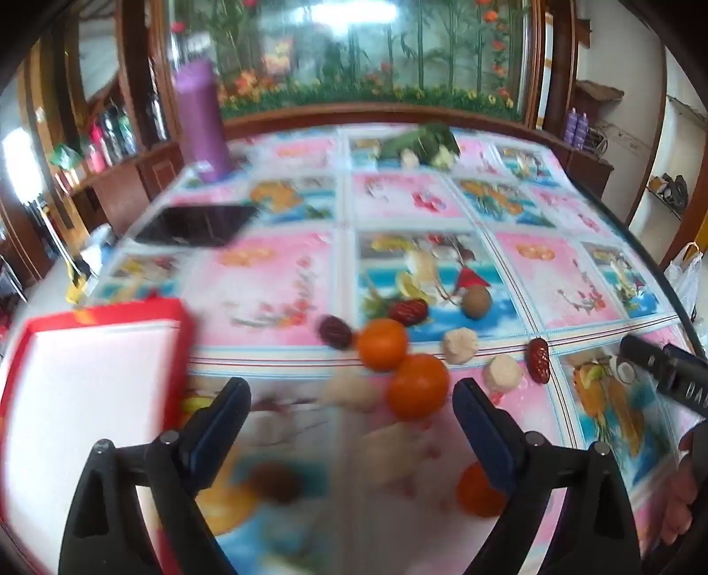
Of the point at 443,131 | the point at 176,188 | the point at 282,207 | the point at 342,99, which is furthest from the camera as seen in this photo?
the point at 342,99

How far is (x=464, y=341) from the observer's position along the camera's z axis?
0.15 metres

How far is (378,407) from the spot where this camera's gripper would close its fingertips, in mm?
31

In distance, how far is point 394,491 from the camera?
0.369 ft

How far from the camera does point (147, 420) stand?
0.417 ft

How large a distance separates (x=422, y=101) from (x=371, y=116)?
0.882 ft

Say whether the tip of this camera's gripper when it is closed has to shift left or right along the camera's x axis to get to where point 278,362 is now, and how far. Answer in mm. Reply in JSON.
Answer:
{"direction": "left", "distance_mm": 44}

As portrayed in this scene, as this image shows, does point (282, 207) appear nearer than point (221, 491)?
No

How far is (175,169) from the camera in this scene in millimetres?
1054

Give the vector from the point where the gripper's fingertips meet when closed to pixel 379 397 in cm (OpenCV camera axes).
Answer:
(1.7, 1.8, 1.7)

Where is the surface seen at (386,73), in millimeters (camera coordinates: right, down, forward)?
(164, -1040, 885)

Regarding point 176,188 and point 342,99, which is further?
point 342,99

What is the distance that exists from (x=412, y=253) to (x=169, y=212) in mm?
307

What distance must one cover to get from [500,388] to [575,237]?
0.28m

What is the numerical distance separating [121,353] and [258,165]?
0.37m

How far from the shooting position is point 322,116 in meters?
0.95

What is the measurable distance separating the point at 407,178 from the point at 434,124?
115 mm

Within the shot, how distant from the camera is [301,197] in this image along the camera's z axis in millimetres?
305

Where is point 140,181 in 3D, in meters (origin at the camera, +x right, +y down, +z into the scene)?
(-1.040, -0.614, 0.943)

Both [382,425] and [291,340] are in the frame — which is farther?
[291,340]

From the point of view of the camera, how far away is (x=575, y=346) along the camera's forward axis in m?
0.16

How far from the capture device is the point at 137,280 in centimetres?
22.5

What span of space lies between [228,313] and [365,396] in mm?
125

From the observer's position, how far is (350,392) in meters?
0.13

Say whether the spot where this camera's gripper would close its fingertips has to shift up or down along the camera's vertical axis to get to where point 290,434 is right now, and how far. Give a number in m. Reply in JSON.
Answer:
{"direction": "down", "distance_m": 0.036}

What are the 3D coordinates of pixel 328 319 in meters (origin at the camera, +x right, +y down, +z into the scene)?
(-0.013, 0.009, 0.170)

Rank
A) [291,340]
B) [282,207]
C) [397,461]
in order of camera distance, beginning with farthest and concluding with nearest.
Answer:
[282,207], [291,340], [397,461]
